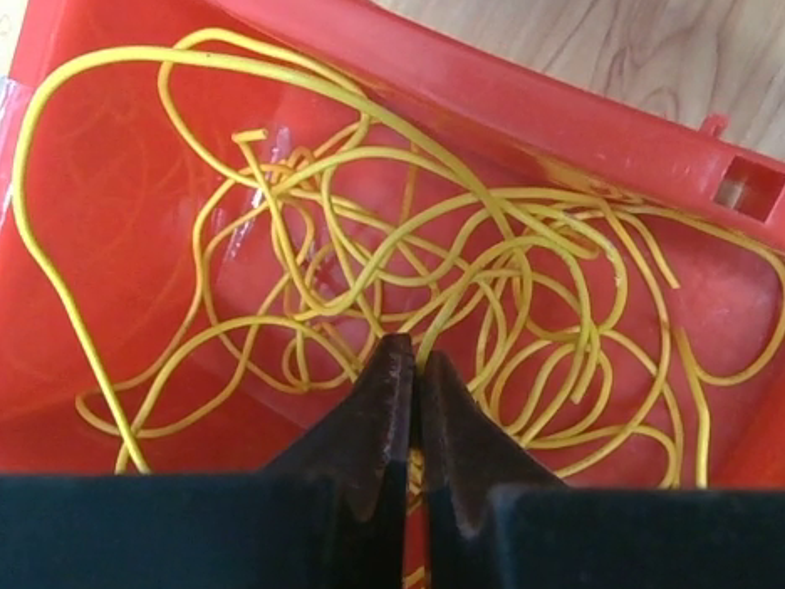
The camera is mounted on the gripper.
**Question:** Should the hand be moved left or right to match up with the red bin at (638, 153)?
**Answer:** Right

